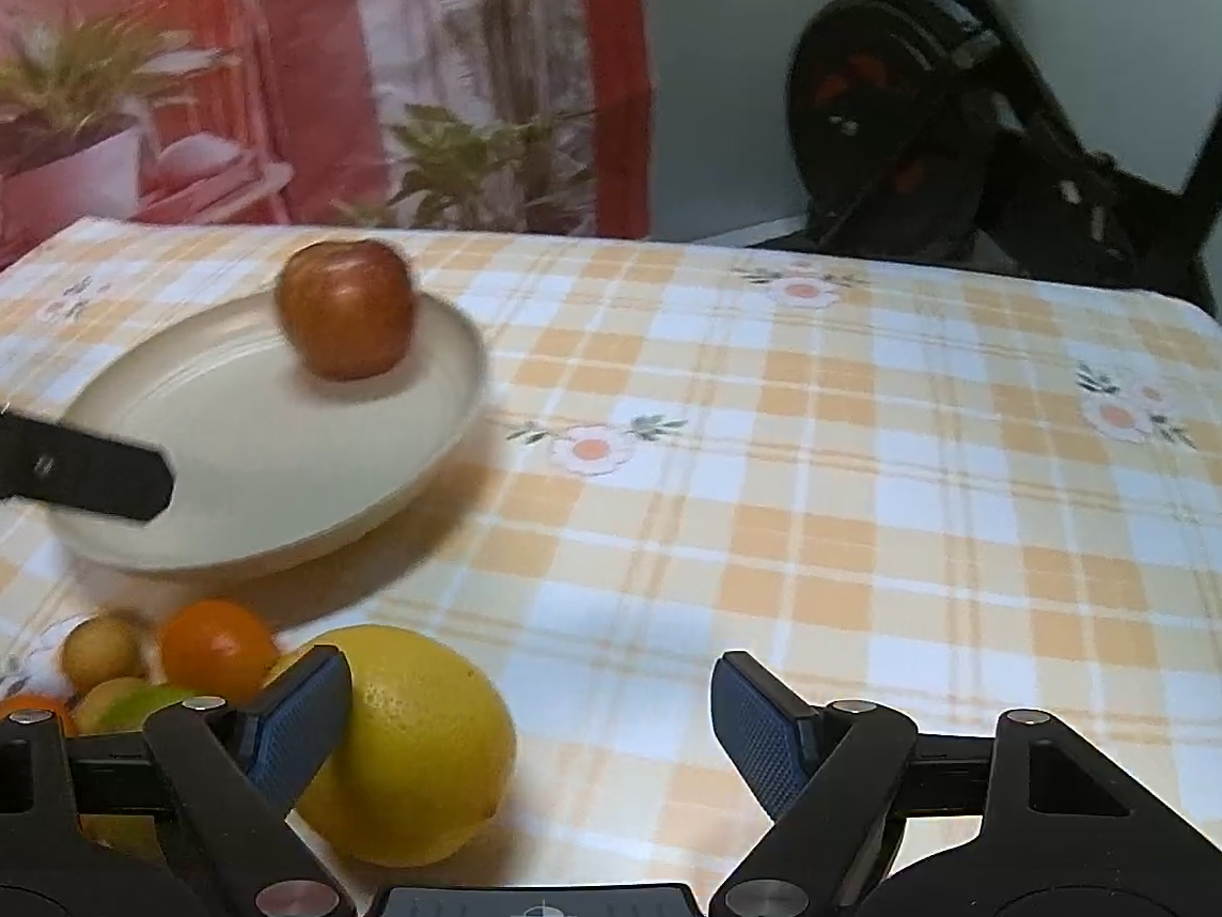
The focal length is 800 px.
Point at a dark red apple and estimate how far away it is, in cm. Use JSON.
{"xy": [342, 294], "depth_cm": 32.0}
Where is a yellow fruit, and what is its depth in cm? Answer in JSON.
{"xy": [104, 647], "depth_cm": 22.4}
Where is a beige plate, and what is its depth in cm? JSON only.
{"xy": [288, 463], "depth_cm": 31.3}
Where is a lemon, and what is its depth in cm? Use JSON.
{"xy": [419, 772], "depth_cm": 13.4}
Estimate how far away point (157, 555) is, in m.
0.276
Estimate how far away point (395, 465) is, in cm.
30.4
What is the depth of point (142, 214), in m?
0.691
